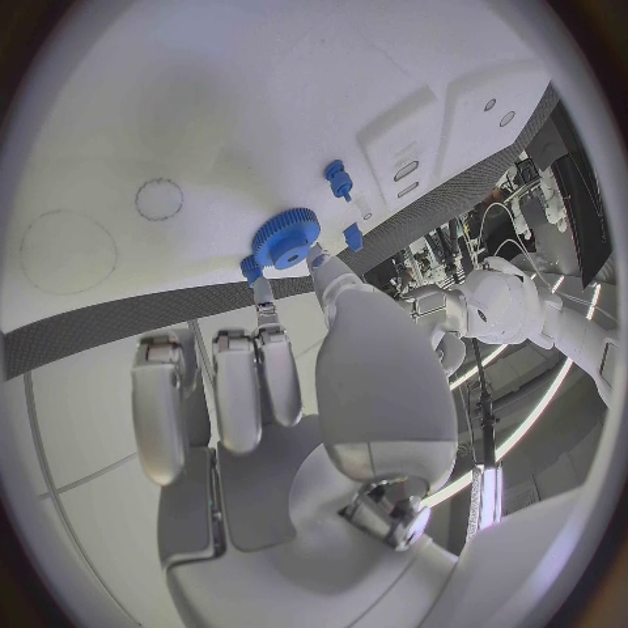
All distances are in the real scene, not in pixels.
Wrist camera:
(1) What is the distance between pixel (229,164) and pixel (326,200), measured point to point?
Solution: Approximately 0.087 m.
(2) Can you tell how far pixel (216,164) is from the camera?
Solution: Its depth is about 0.063 m.
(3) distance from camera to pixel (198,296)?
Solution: That's 0.189 m.
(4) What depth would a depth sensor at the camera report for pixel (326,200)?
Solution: Somewhere near 0.134 m.
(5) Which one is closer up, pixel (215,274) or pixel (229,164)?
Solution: Pixel (229,164) is closest.
